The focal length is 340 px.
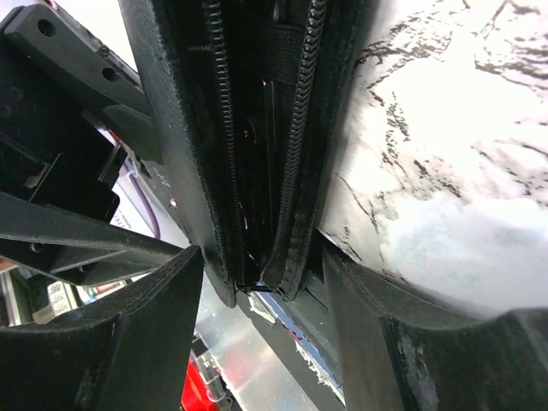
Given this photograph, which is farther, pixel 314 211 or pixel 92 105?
pixel 92 105

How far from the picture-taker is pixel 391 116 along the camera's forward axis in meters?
0.078

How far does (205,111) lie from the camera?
93 mm

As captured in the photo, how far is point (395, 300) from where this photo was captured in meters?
0.081

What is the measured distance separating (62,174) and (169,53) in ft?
0.460

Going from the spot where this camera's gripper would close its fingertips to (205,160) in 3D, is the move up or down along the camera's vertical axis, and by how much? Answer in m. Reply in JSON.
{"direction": "up", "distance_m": 0.034}

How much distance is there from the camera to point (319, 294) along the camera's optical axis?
151 millimetres

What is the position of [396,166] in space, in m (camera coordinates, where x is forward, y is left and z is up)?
(0.083, -0.030, 0.010)

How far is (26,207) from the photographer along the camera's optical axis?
0.146 meters

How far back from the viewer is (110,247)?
6.26 inches

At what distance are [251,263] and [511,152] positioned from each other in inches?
4.09

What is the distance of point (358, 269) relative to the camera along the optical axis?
106 mm

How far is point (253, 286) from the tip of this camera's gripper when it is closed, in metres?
0.017

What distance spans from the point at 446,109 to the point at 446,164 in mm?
12

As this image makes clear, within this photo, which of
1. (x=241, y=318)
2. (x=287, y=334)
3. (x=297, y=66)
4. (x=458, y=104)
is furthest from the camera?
(x=241, y=318)

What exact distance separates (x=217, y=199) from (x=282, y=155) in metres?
0.026

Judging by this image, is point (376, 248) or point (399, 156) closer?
point (399, 156)

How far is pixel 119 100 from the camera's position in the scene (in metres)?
0.174

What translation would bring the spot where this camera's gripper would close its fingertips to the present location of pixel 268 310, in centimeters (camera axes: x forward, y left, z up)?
(6.1, -0.1, -4.5)

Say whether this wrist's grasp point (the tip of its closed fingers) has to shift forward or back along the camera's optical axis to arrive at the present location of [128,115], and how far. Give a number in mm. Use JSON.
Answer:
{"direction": "forward", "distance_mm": 30}

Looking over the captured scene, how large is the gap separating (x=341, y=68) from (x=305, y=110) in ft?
0.046

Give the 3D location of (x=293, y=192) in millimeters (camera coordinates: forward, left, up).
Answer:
(106, -5, 5)

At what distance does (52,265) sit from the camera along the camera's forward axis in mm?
177

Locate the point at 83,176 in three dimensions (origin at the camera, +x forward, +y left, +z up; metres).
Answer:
(0.196, 0.113, 0.018)

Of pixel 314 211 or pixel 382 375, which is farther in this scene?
pixel 314 211

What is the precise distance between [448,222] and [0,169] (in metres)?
0.202

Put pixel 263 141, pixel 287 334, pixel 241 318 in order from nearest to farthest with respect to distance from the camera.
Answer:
pixel 263 141
pixel 287 334
pixel 241 318
